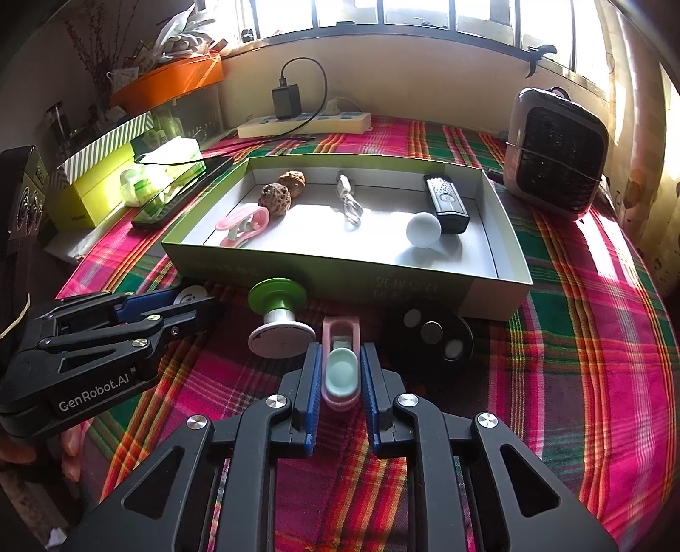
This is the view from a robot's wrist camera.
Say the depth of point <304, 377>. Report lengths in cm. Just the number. 9.3
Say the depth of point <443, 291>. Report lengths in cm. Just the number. 13.2
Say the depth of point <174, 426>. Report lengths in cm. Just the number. 11.1
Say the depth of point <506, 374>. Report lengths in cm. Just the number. 11.9
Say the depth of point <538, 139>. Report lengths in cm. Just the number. 17.1
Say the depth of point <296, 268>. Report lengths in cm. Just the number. 14.5
